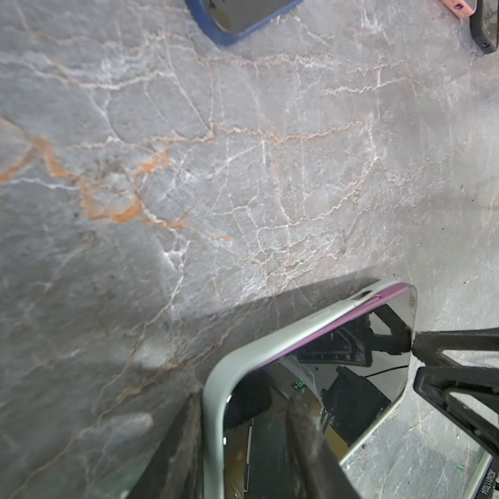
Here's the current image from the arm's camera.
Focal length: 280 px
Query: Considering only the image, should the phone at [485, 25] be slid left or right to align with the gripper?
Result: left
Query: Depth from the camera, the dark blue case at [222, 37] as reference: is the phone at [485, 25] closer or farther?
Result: farther
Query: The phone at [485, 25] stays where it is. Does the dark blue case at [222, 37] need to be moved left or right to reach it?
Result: right
